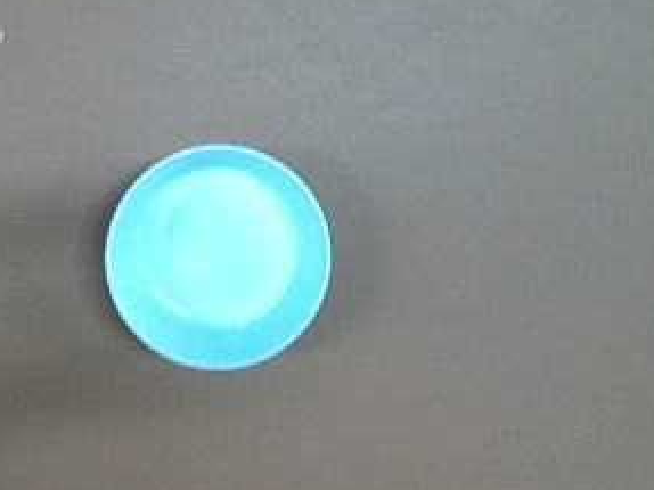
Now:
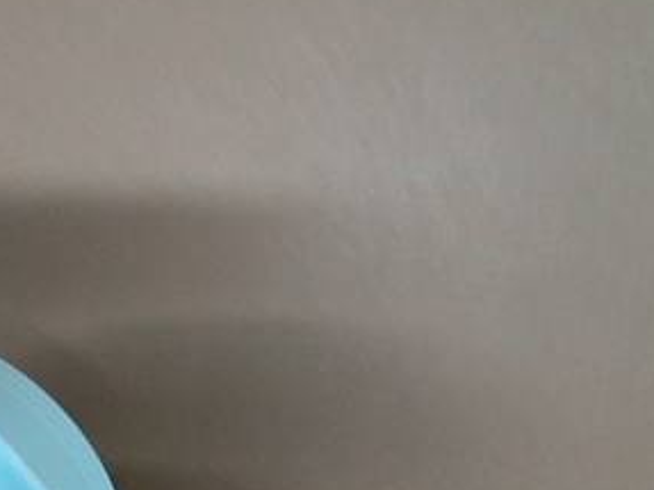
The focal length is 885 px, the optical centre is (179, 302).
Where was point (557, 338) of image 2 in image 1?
[453, 88]
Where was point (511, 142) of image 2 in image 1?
out of view
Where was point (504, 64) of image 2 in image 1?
out of view
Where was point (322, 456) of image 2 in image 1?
[348, 161]
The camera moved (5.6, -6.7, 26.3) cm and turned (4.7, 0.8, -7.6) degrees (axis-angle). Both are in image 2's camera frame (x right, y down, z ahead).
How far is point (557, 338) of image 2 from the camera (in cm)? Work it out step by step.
Same point in image 1: (453, 88)
Lens distortion: small
With the camera's turn undone = (453, 88) rotated by (-4.7, -0.8, 7.6) degrees = (456, 200)
Shift in y = 200 - 338 = -138 px
Pixels from centre = 200 - 302 = -102 px
Depth = (focal length * move down - pixels from centre * move ahead) / shift = (885 * (-6.7) - (-102) * 26.3) / (-138) = (-5929.5 - (-2682.6)) / (-138) = -3246.9 / (-138) = 23.5 cm
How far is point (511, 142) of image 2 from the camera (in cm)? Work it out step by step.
Same point in image 1: out of view, so can't triangulate
Depth by eye ~ 22.5 cm
